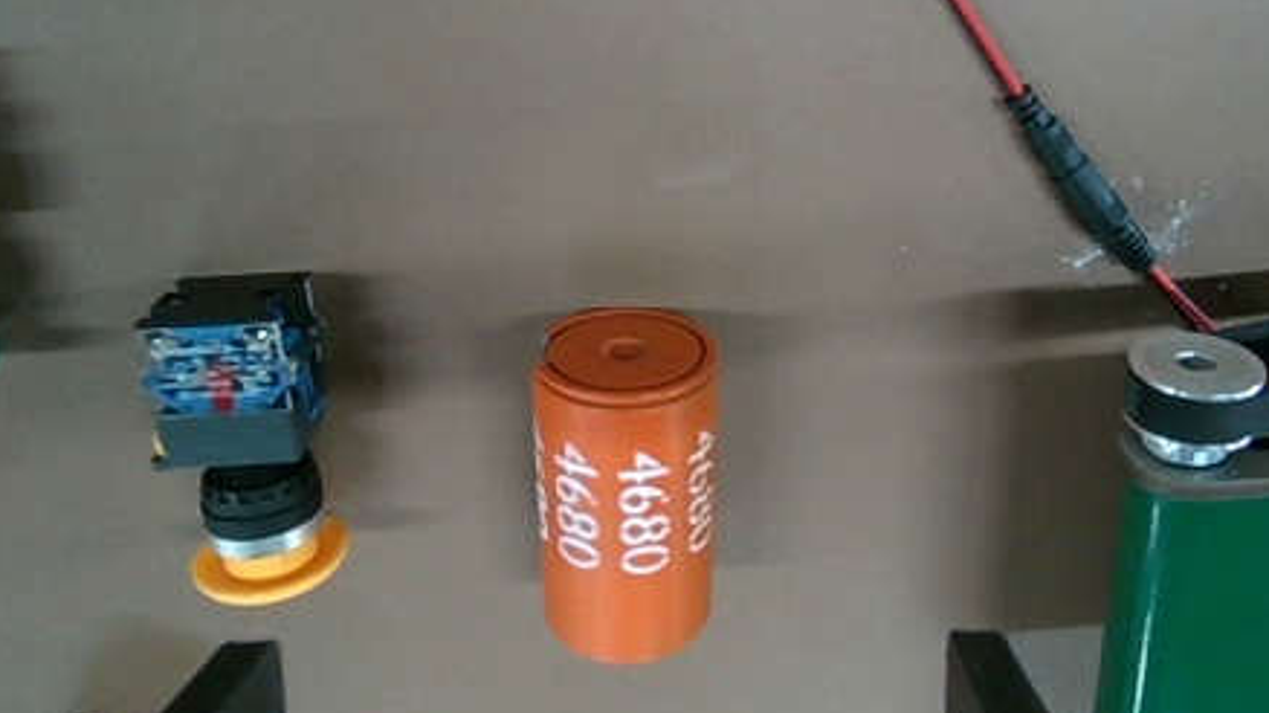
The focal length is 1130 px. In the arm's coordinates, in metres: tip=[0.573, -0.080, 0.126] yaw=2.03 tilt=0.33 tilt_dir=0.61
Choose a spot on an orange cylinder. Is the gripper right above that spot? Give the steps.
Orange cylinder: at (621, 375)
Spot straight below the gripper: (623, 269)
Error right in the picture ≈ -0.001 m
Error up in the picture ≈ -0.012 m
Picture right, in the arm's axes = (cos(yaw), sin(yaw)) = (cos(2.03), sin(2.03)) = (-0.443, 0.896)
Picture up, in the arm's axes = (-sin(yaw), cos(yaw)) = (-0.896, -0.443)
Move = error right × picture right + error up × picture up = -0.001 × (-0.443, 0.896) + (-0.012) × (-0.896, -0.443) = (0.011, 0.004) m
Target = tip + move = (0.573, -0.080) + (0.011, 0.004) = (0.584, -0.076) m
Distance to move = √(0.011² + 0.004²) = 0.012 m
Lined up (within 0.02 m)? 0.012 < 0.02, so yes
